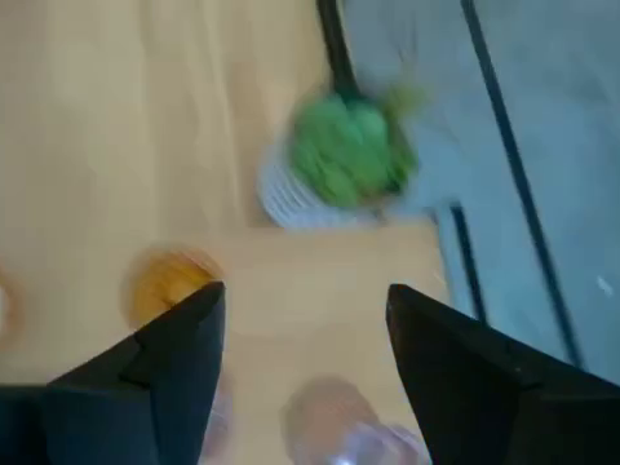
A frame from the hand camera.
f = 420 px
Find the depth of the spot at pixel x=286, y=389. (Unit: inches) Answer in a sentence. -> The spot at pixel x=286, y=389 lies at roughly 12.0 inches from the camera.
How far is the spot at pixel x=565, y=187 from me, looking through this camera, in inches? Answer in a sentence. -> The camera is separated from the spot at pixel x=565, y=187 by 56.3 inches.
camera to the spot at pixel x=12, y=127 distance pls
(Unit: inches) Answer in a sentence. -> Seen from the camera, the spot at pixel x=12, y=127 lies at a depth of 15.6 inches.
How much distance separates the camera from the spot at pixel x=270, y=116, in inches? Answer in a sentence. -> From where the picture was taken, the spot at pixel x=270, y=116 is about 20.0 inches away.
Quick one: depth of the spot at pixel x=168, y=366, in inches? Answer in a sentence. -> Looking through the camera, the spot at pixel x=168, y=366 is about 2.5 inches away.
What is the distance between the camera and the spot at pixel x=283, y=131, in inches? Answer in a sentence. -> From the viewpoint of this photo, the spot at pixel x=283, y=131 is 20.1 inches away.
Distance from the spot at pixel x=168, y=366 to the spot at pixel x=283, y=131, in inches? Answer in a sentence. -> The segment joining the spot at pixel x=283, y=131 and the spot at pixel x=168, y=366 has a length of 18.5 inches.
